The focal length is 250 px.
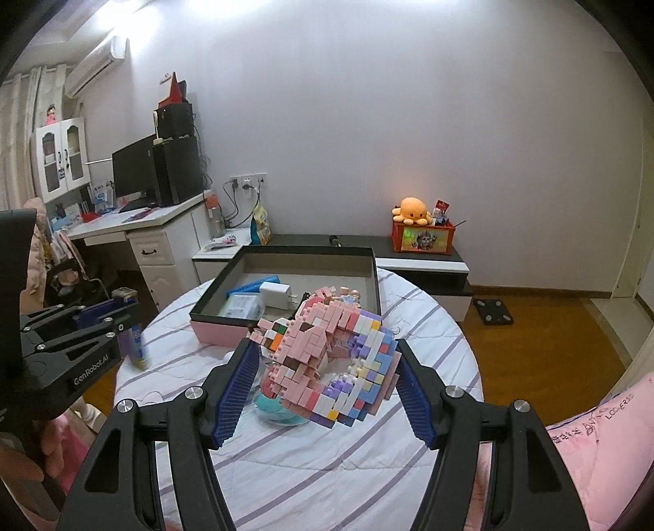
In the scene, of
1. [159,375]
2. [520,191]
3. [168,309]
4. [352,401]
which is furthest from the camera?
[520,191]

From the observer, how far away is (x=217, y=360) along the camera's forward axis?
331 millimetres

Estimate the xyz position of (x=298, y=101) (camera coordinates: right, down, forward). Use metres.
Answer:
(-0.127, -0.960, 1.108)

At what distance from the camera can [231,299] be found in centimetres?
39.9

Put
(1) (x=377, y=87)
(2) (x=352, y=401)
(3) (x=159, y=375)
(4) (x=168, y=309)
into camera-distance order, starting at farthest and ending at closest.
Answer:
(1) (x=377, y=87) > (4) (x=168, y=309) > (3) (x=159, y=375) > (2) (x=352, y=401)

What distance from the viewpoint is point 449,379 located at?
283 mm

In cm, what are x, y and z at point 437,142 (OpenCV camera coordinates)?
(63.5, -75.6, 112.8)

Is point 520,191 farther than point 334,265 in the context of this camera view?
Yes

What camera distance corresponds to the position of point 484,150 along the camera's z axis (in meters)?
1.088

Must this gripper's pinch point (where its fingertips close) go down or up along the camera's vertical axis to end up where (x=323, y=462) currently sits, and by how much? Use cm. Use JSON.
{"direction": "down", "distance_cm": 15.0}

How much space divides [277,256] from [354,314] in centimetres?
44.3

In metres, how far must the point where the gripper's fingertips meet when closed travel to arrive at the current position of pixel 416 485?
0.194

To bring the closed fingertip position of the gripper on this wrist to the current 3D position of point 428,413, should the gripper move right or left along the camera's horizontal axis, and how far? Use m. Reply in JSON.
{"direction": "right", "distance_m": 0.032}

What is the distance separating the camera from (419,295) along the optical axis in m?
0.445

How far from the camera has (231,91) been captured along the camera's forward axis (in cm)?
108.2

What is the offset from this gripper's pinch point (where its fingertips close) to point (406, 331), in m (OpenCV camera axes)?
(0.129, 0.042, 0.239)

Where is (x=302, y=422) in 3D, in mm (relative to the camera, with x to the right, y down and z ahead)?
(-22, 160, 251)

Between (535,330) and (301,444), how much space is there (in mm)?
1742

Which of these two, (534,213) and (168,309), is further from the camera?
(534,213)

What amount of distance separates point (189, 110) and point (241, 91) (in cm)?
32.2

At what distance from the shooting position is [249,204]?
1443 millimetres

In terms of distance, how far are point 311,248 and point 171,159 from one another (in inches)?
42.74

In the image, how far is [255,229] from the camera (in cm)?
133.1

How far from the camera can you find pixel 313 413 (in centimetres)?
8.6

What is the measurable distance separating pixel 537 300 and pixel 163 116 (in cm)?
280.9

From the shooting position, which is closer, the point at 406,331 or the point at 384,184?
the point at 406,331

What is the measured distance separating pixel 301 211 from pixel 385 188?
504 millimetres
